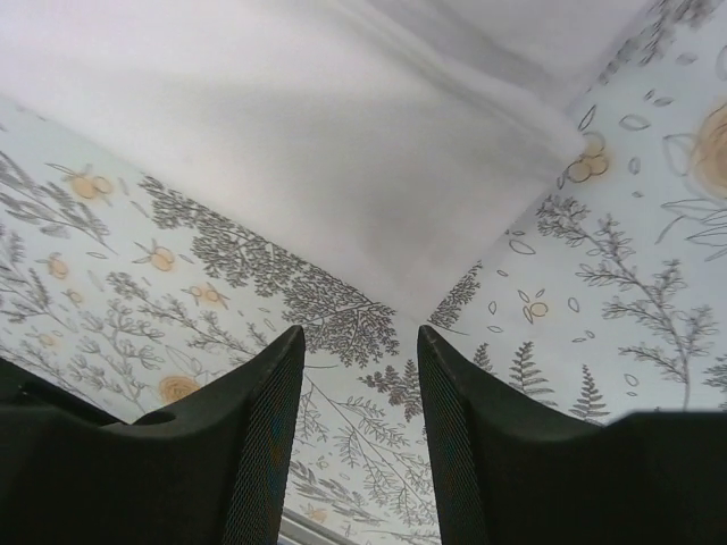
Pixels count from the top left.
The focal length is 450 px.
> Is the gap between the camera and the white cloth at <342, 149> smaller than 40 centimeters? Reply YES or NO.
YES
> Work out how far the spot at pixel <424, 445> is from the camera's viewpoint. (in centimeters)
26.1
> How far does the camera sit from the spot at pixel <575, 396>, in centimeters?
21.6
